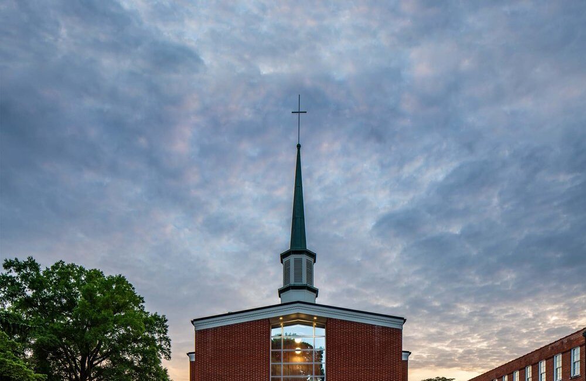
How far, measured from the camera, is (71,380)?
38.6m

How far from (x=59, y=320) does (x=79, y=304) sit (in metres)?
2.89

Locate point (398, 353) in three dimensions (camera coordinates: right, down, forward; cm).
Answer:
(602, 926, 3450)

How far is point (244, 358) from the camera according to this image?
113 ft

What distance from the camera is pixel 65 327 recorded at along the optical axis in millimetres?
37406

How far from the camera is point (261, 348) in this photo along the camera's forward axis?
34.5m

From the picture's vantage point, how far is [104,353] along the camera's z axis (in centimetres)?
3875

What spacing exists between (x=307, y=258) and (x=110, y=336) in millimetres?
13323

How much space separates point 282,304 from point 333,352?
13.1 ft

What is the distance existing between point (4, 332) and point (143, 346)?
44.6ft

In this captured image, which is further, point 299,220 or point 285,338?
point 299,220

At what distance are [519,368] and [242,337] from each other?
23786 millimetres

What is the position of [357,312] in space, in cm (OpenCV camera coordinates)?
(373, 700, 3491)

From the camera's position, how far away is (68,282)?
39.3m

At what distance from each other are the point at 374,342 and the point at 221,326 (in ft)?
28.8

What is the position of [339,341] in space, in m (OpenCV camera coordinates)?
(2.66, 8.63, 34.66)

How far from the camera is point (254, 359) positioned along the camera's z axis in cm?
3434

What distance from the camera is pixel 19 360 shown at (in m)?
26.8

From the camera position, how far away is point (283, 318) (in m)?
35.0

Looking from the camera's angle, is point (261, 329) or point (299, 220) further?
point (299, 220)
